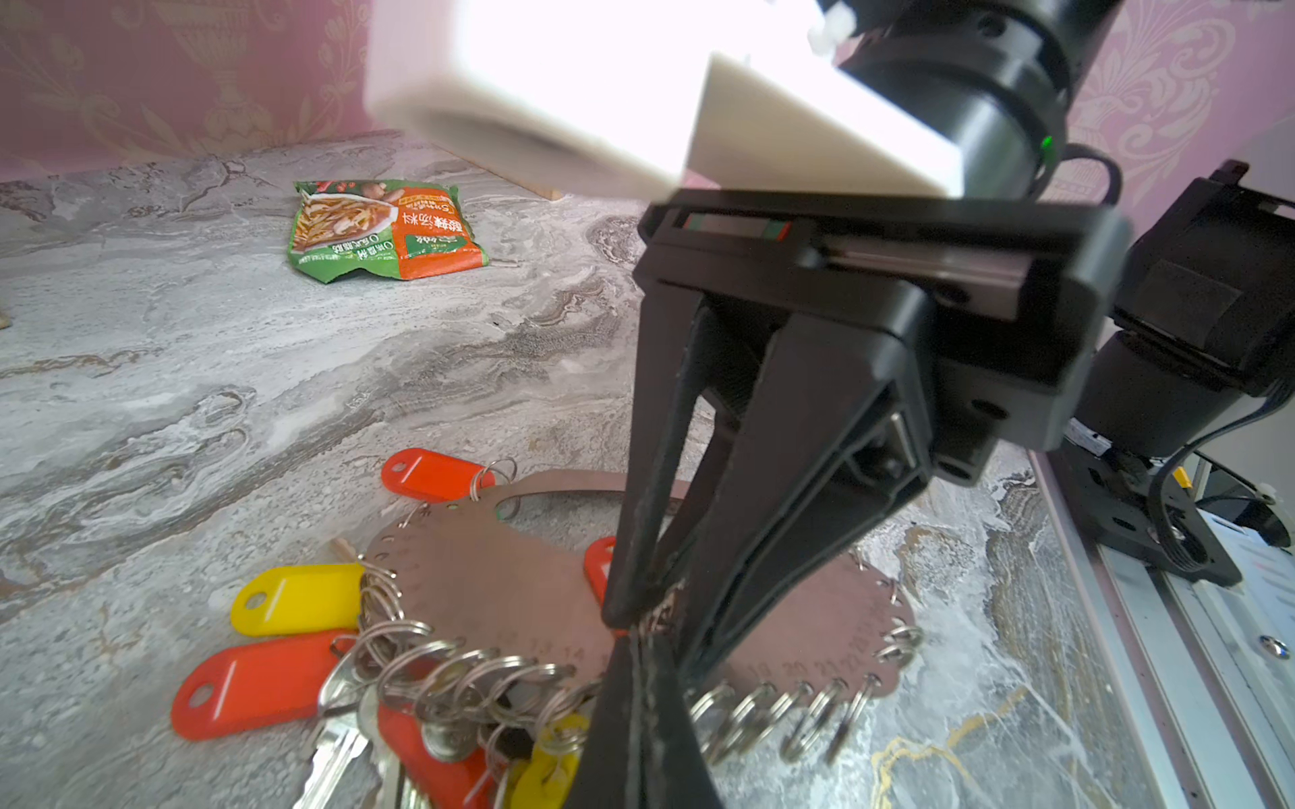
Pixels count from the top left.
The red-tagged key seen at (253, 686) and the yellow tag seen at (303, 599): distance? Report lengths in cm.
2.5
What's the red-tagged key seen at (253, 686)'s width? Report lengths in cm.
2.3
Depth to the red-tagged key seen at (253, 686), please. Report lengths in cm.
13.1
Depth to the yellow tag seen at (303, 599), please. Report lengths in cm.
15.1
